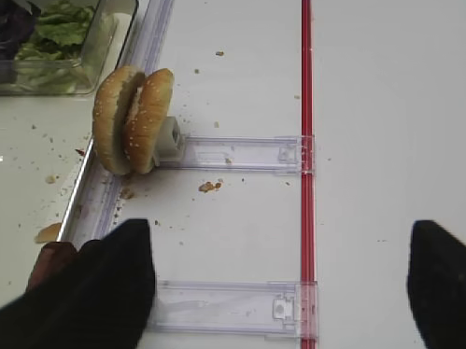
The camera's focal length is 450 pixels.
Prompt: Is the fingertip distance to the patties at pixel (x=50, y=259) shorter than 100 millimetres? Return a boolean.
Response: false

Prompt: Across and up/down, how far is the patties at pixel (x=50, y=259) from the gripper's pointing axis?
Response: left by 147 millimetres, then down by 113 millimetres

